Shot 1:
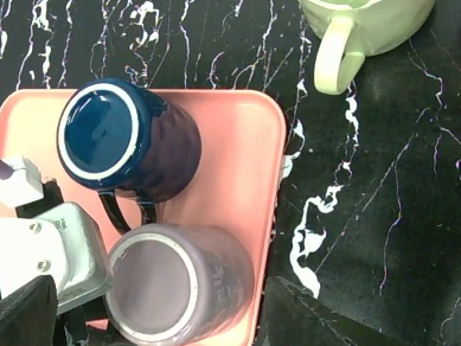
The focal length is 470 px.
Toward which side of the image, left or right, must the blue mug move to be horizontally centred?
right
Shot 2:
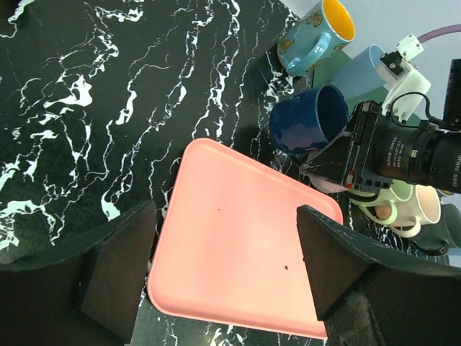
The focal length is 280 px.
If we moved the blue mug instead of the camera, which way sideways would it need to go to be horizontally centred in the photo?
left
